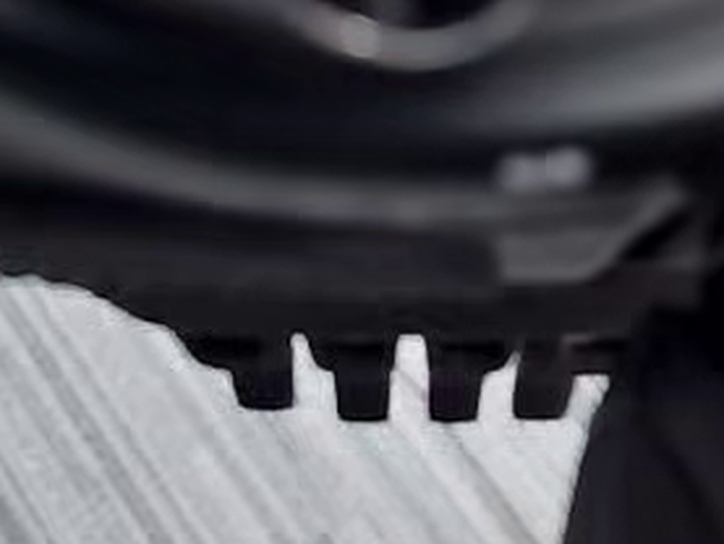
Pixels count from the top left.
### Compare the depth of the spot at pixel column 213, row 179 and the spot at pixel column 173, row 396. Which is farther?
The spot at pixel column 173, row 396

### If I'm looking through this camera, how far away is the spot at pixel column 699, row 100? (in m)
0.047 m

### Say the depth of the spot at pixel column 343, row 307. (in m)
0.073 m

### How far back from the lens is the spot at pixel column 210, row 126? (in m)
0.048 m

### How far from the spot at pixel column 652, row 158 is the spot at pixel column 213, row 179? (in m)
0.026 m

